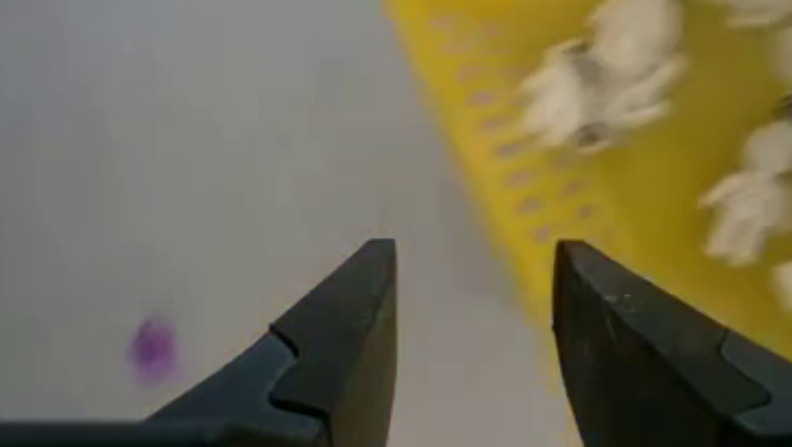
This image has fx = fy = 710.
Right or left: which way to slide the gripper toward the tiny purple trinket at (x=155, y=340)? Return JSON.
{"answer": "left"}
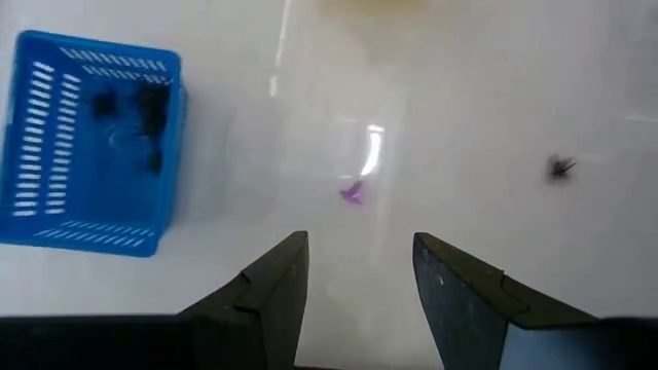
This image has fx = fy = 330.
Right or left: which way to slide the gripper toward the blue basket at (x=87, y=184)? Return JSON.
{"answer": "left"}
